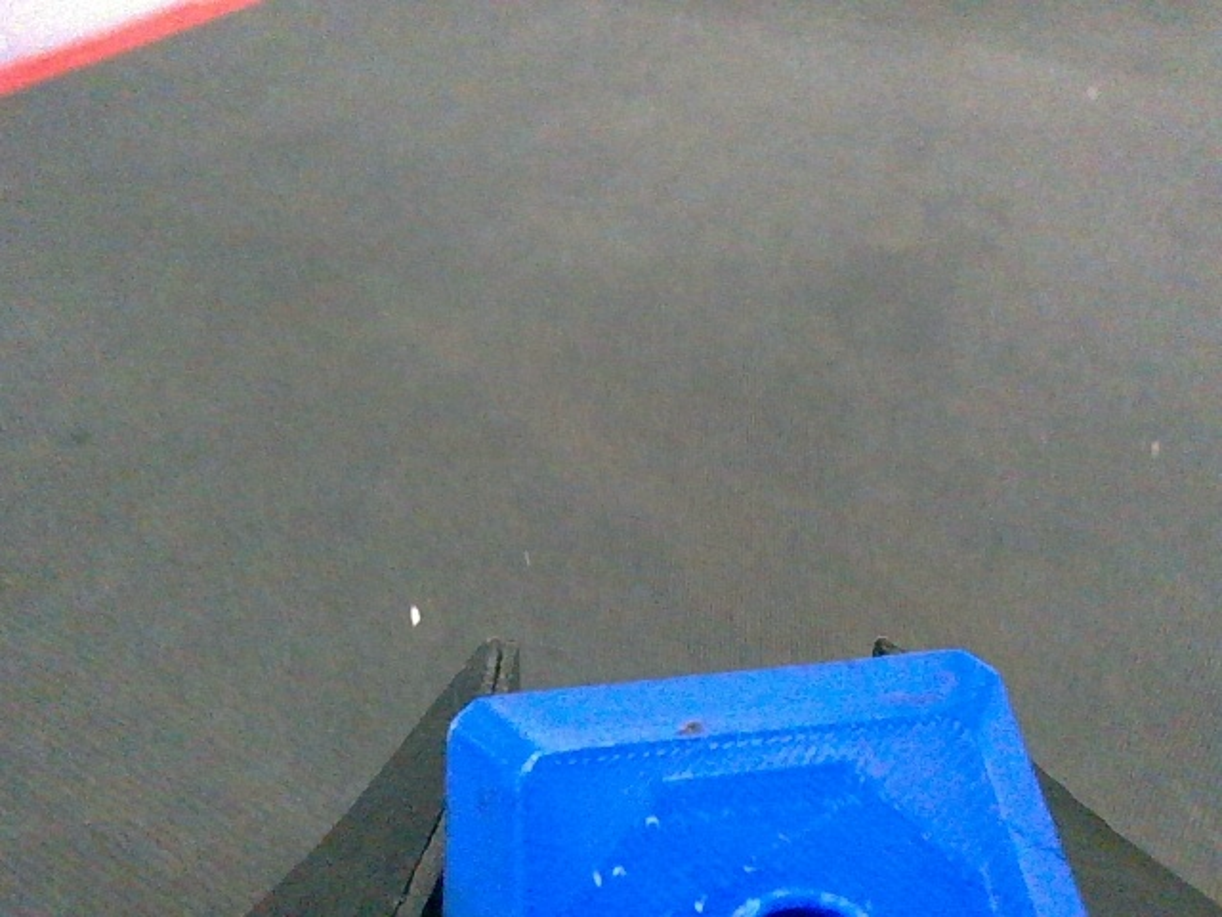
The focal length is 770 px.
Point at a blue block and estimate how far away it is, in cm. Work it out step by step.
Pixel: (867, 788)
Opposite edges: (449, 784), (1035, 784)
Apparent size = 1035 - 449 = 586 px
Real size ≈ 4.7 cm
Distance = focal length * real size / apparent size = 770 * 4.7 / 586 = 6.2 cm
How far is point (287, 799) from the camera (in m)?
0.20
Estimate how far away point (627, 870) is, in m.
0.06
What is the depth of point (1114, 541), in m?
0.29
